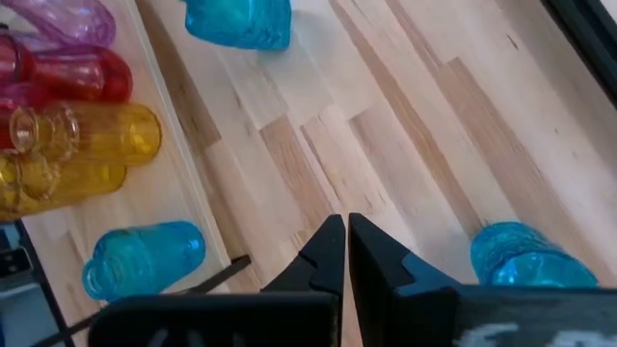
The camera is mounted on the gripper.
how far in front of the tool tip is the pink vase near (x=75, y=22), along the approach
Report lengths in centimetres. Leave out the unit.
24.7

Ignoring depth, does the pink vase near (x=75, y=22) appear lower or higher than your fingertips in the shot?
higher

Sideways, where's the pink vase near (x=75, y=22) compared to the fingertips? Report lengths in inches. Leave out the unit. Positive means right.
-9.8

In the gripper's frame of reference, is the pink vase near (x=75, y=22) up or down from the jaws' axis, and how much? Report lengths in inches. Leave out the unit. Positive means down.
-3.5

